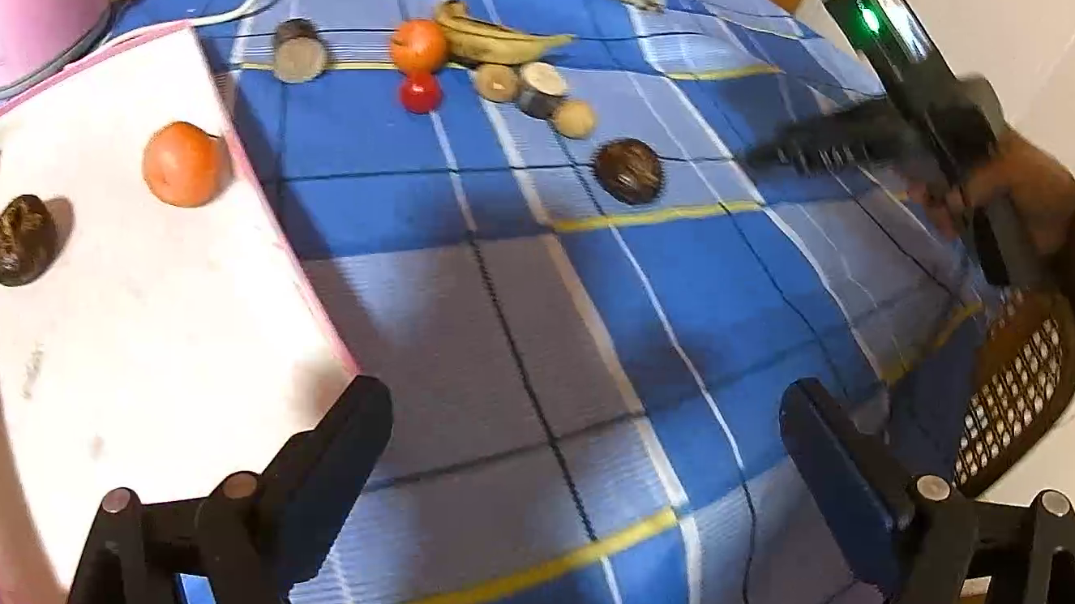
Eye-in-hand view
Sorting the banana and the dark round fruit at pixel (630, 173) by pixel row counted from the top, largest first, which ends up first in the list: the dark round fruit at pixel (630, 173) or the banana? the dark round fruit
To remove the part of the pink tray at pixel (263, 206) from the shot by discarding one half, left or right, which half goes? left
